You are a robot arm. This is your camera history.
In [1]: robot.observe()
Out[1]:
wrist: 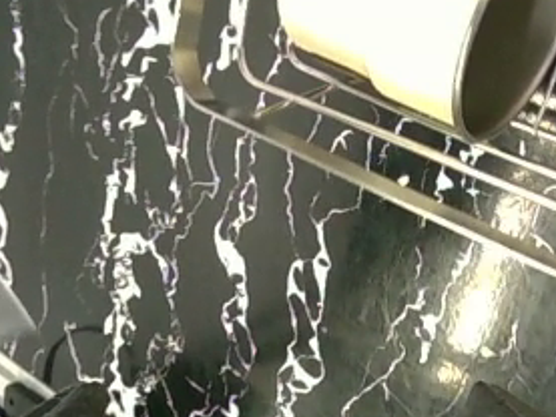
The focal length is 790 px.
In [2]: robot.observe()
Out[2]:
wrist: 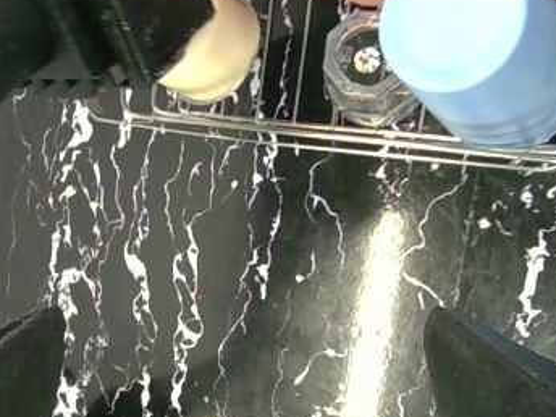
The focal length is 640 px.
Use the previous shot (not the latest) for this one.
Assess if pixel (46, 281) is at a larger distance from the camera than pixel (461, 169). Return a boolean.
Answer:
true
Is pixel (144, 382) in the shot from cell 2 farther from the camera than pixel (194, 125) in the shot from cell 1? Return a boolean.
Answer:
true
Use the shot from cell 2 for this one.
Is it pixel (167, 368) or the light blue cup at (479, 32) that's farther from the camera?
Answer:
pixel (167, 368)
